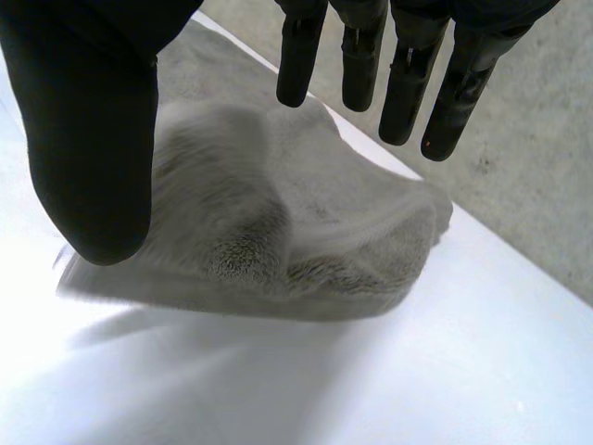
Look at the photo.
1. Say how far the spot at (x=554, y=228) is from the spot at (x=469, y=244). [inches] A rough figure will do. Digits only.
6
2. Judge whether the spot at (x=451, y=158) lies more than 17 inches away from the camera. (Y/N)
Y
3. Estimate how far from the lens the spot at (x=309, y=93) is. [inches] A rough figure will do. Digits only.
29
